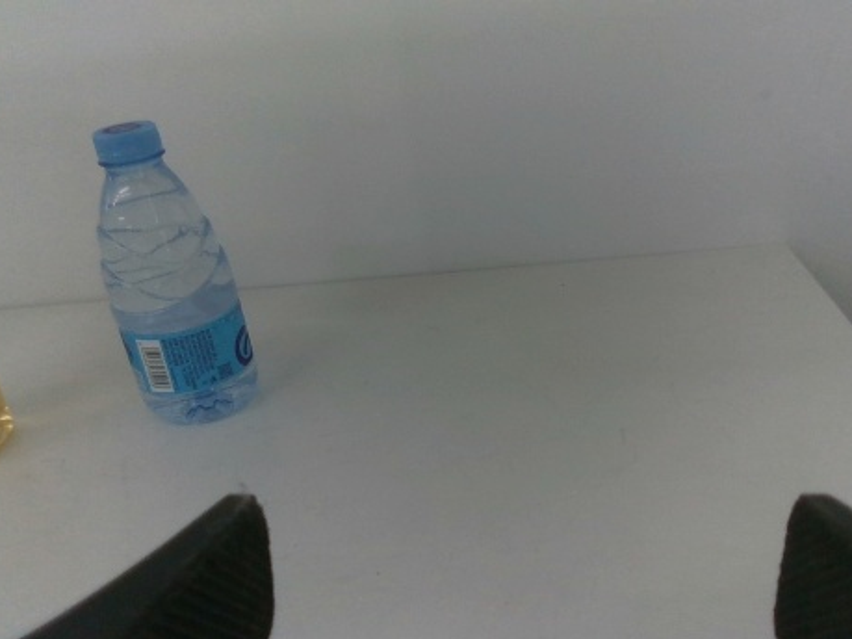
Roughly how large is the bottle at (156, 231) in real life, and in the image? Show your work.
Actual size ≈ 16.5 cm
Edge pixels: (128, 123), (206, 421)
Size in pixels = √((206 − 128)² + (421 − 123)²) = 308 px
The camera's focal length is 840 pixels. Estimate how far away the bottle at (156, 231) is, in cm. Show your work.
Depth = focal length × actual size ÷ size in pixels = 840 × 16.5 ÷ 308 = 45.0 cm
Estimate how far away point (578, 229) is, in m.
0.627
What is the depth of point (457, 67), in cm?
57.0
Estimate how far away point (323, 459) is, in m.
0.437
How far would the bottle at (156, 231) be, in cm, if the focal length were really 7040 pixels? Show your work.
Depth = focal length × actual size ÷ size in pixels = 7040 × 16.5 ÷ 308 = 377.1 cm
